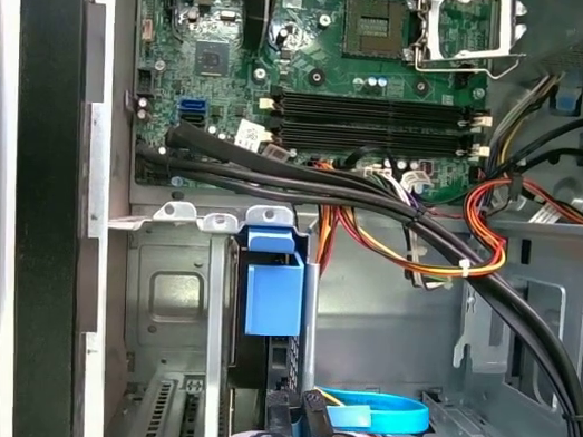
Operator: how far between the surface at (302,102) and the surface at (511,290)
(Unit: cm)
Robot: I get 17.0cm.
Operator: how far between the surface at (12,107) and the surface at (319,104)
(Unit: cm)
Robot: I get 20.9cm.
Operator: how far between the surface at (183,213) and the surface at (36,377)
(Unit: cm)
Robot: I get 7.2cm.
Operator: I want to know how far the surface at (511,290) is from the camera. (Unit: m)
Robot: It's roughly 0.236m from the lens.
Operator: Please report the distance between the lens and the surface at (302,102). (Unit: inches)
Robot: About 11.7in.
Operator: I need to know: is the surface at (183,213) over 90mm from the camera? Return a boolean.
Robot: true
